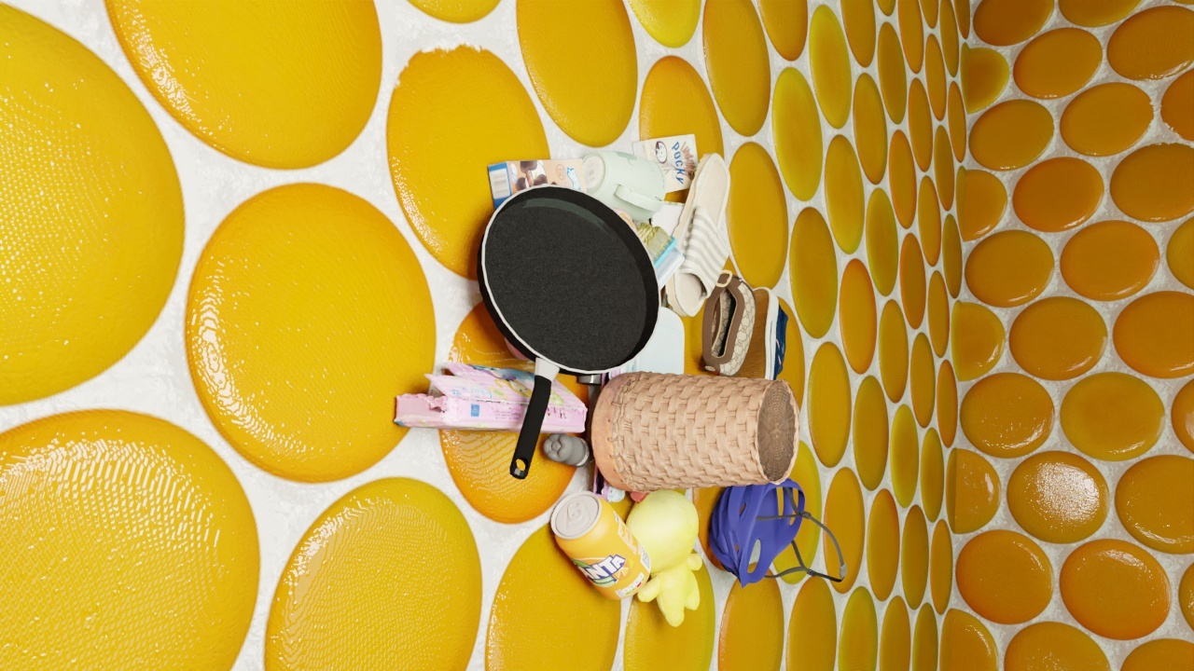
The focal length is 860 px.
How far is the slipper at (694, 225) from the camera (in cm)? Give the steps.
Edge pixels: (714, 153), (691, 316)
Actual size across the view ≈ 24.3 cm
Size in pixels = √((714 − 691)² + (316 − 153)²) = 165 px
Distance = focal length × actual size ÷ size in pixels = 860 × 24.3 ÷ 165 = 126.7 cm
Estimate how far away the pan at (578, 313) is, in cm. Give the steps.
Edge pixels: (486, 225), (527, 474)
Actual size across the view ≈ 27.3 cm
Size in pixels = √((527 − 486)² + (474 − 225)²) = 252 px
Distance = focal length × actual size ÷ size in pixels = 860 × 27.3 ÷ 252 = 93.2 cm
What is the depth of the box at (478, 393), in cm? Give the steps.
Edge pixels: (397, 397), (584, 405)
Actual size across the view ≈ 20.3 cm
Size in pixels = √((584 − 397)² + (405 − 397)²) = 187 px
Distance = focal length × actual size ÷ size in pixels = 860 × 20.3 ÷ 187 = 93.4 cm
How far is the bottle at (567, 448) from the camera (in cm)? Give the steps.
Edge pixels: (543, 443), (592, 456)
Actual size across the view ≈ 6.2 cm
Size in pixels = √((592 − 543)² + (456 − 443)²) = 51 px
Distance = focal length × actual size ÷ size in pixels = 860 × 6.2 ÷ 51 = 104.5 cm
